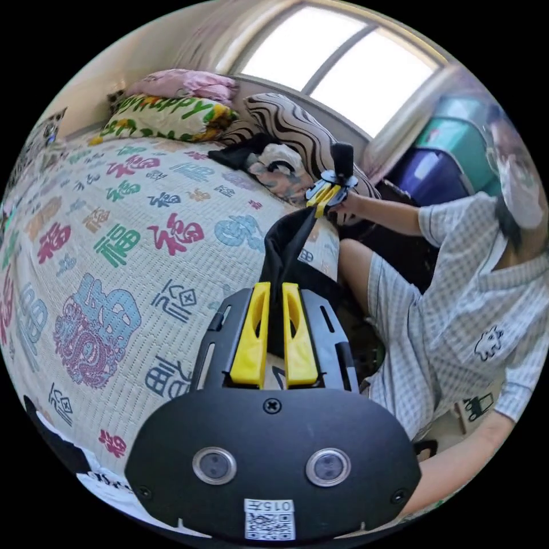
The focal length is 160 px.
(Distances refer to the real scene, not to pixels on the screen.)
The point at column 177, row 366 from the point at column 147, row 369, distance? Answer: They're about 4.6 cm apart.
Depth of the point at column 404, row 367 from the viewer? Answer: Looks like 26.9 cm.
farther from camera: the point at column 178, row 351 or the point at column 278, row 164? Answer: I think the point at column 278, row 164.
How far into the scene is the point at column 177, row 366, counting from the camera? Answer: Its depth is about 18.0 cm.
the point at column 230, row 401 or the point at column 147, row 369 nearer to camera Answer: Looks like the point at column 230, row 401.
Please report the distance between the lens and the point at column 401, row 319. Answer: 35.9 cm, roughly.
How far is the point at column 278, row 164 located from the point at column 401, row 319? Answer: About 67.7 cm, straight-line.
